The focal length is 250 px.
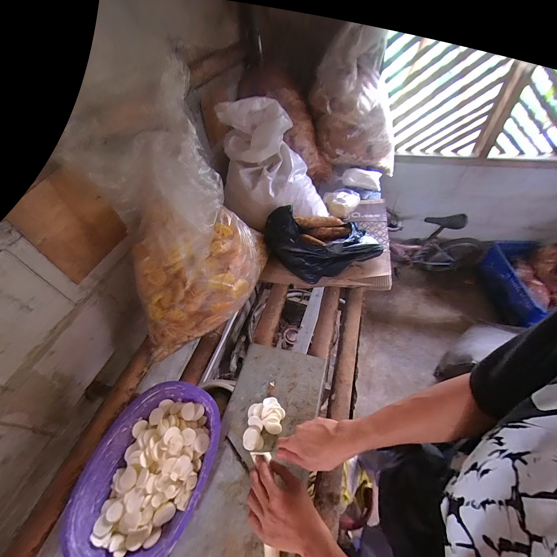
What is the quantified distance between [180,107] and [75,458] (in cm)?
79.3

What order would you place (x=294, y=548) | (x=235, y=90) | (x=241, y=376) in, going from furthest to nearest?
(x=235, y=90)
(x=241, y=376)
(x=294, y=548)

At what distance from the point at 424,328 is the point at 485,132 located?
1.154 meters

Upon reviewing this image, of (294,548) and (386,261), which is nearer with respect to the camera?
(294,548)

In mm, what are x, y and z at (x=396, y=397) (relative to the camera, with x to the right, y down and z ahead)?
(658, 662, 1402)

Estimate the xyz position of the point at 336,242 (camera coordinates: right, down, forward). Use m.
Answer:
(0.172, -0.106, 0.743)

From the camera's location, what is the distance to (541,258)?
163.5 cm

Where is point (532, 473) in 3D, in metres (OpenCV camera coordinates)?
(0.223, 0.171, 0.221)

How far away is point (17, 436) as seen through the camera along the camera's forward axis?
546 mm

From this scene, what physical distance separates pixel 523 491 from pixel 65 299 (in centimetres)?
82.7

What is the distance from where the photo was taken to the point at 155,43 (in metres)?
0.651

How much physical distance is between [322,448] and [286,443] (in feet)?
0.249

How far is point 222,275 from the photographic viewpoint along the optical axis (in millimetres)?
610

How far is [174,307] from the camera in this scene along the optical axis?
62.3 cm

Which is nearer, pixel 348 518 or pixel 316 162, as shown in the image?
pixel 348 518

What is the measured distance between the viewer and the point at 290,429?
53.7 cm

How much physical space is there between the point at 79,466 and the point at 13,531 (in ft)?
0.619

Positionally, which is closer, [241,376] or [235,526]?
[235,526]

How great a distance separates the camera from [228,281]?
0.605 metres

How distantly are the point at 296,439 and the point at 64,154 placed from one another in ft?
2.251

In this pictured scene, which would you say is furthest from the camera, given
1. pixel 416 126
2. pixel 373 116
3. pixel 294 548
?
pixel 416 126

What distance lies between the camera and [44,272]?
0.544 metres

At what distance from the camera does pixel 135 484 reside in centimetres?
49.6
